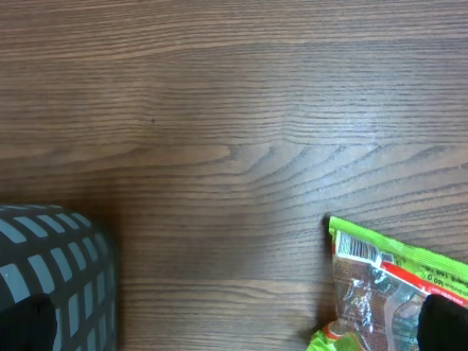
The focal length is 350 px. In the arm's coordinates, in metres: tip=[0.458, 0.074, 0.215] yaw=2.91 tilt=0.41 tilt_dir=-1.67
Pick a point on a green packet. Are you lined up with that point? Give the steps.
Green packet: pixel (390, 271)
Spot straight below the gripper: (244, 217)
Offset right in the picture: about 0.116 m
Offset up in the picture: about -0.036 m
Picture right, in the arm's axes = (cos(yaw), sin(yaw)) = (cos(2.91), sin(2.91)) = (-0.973, 0.230)
Picture up, in the arm's axes = (-sin(yaw), cos(yaw)) = (-0.230, -0.973)
Move = offset right * picture right + offset up * picture up = 0.116 * (-0.973, 0.230) + (-0.036) * (-0.230, -0.973) = (-0.105, 0.062) m
New position = tip + move = (0.458, 0.074) + (-0.105, 0.062) = (0.353, 0.136) m
Distance to move = sqrt((-0.105)^2 + 0.062^2) = 0.122 m
Lined up (within 0.02 m)? 0.122 >= 0.02, so no
